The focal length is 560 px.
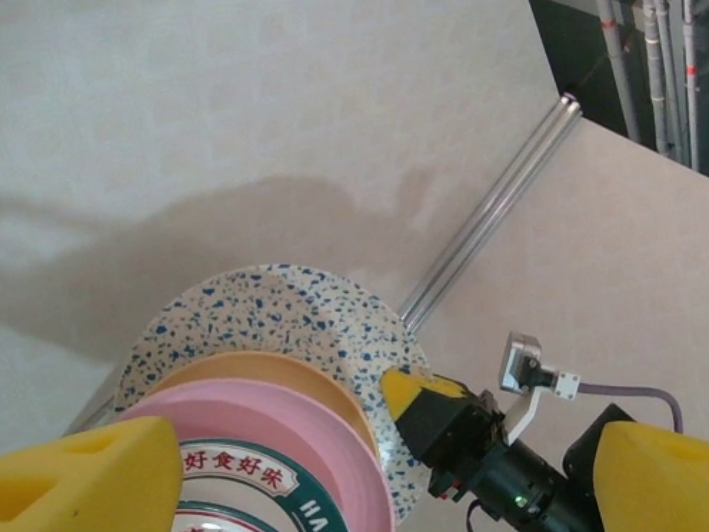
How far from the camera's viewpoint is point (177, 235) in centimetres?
53.8

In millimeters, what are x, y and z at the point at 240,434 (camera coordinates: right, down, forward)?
(-68, 100, 336)

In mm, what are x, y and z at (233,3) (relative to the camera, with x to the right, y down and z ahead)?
(-94, -204, 442)

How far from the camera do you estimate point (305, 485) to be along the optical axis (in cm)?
32.9

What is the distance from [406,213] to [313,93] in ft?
0.846

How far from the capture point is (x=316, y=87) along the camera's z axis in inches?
21.20

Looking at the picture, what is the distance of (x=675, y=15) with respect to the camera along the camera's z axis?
2.586 metres

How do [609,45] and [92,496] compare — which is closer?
[92,496]

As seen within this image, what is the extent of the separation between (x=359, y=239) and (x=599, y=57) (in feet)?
10.845

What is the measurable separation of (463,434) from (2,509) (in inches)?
14.73

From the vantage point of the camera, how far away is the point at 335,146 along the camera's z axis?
1.961 ft

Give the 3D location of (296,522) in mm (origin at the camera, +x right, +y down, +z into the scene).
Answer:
(-34, 152, 330)

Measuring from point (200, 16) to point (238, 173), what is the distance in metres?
0.148

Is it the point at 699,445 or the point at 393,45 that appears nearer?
the point at 699,445

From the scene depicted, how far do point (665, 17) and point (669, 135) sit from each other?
911 millimetres

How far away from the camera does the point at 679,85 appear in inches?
114.88

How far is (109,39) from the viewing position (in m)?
0.404

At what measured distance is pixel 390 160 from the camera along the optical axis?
2.198 ft

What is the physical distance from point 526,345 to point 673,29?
2.927 m

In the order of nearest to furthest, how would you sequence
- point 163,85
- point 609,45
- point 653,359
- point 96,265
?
1. point 163,85
2. point 96,265
3. point 653,359
4. point 609,45

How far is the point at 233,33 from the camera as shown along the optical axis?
17.93 inches

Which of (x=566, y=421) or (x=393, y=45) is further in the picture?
(x=566, y=421)

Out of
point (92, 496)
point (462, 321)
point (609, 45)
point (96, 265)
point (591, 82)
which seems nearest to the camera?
point (92, 496)
